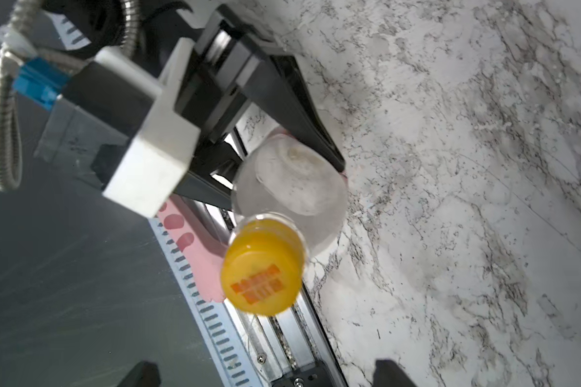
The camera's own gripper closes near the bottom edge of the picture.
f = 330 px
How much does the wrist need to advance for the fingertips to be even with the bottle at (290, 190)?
8.5 cm
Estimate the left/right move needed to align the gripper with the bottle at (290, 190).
0.9 cm to the right
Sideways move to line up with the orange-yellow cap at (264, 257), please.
0.3 cm to the left
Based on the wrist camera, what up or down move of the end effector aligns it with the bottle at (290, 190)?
1.8 cm up
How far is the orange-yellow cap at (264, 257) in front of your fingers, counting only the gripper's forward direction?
2.5 cm
